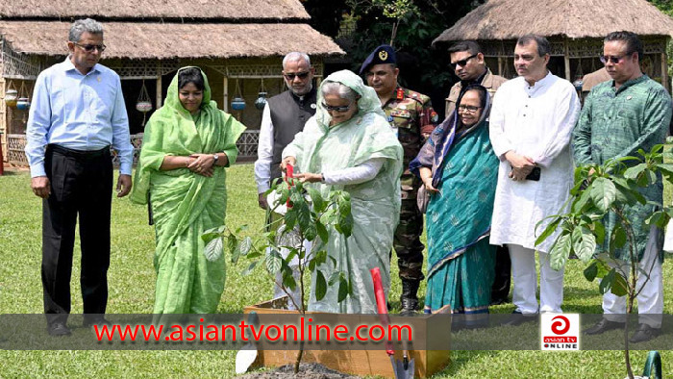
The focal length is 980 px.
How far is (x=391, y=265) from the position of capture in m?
9.16

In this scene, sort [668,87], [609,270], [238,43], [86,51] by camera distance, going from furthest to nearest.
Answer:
[668,87], [238,43], [86,51], [609,270]

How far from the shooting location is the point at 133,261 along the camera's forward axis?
9391 mm

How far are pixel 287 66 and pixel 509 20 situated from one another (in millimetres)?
17664

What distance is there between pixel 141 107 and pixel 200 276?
14.5 m

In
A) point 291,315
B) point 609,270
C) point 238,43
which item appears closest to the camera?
point 609,270

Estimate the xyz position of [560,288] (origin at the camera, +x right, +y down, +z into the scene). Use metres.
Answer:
(1.51, 0.66, 6.55)

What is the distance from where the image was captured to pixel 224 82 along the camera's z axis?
22281 mm

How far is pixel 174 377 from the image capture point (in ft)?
17.8

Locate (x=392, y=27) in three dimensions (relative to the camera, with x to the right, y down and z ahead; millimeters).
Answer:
(1420, -4091, 24625)

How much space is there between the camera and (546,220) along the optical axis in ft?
21.0

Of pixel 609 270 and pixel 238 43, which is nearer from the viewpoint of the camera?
pixel 609 270

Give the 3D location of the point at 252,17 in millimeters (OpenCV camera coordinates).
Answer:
(-1968, -4015, 22812)

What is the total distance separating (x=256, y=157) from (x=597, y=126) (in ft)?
50.9

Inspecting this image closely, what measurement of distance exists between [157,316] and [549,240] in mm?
2651

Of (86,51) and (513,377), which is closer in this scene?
(513,377)

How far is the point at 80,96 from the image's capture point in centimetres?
645

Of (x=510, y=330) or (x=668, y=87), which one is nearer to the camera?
(x=510, y=330)

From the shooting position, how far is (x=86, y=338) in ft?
20.8

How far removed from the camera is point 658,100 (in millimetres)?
6207

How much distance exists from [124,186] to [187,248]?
63 centimetres

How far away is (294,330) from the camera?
5430 mm

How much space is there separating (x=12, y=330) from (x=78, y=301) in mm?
1051
